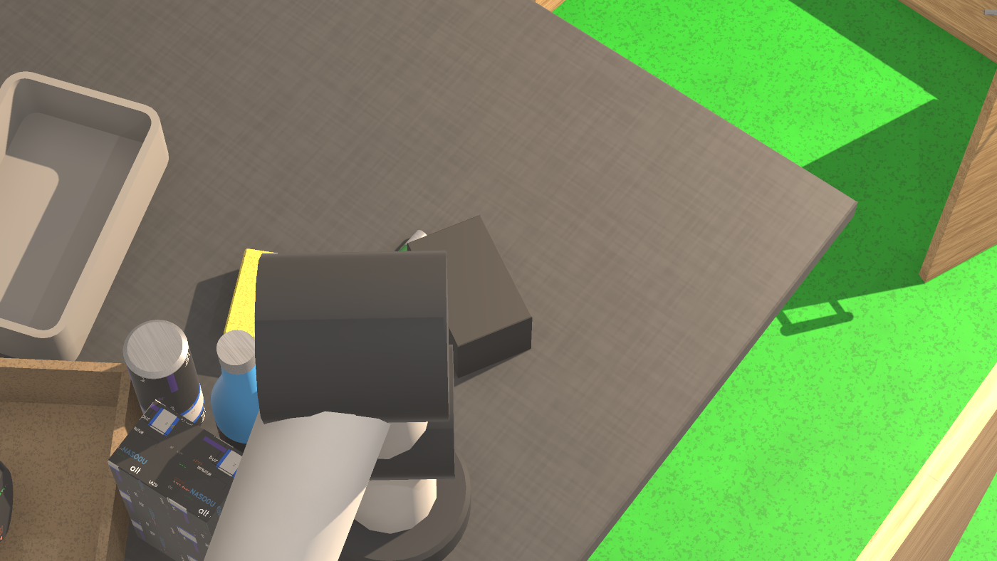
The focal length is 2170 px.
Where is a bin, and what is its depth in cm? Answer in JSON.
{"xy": [68, 206], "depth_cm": 197.0}
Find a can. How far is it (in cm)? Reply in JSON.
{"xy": [164, 369], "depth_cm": 175.1}
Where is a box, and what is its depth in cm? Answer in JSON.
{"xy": [174, 481], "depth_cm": 167.1}
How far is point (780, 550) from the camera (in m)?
2.64
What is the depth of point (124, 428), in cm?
179.5
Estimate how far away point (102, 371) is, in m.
1.81
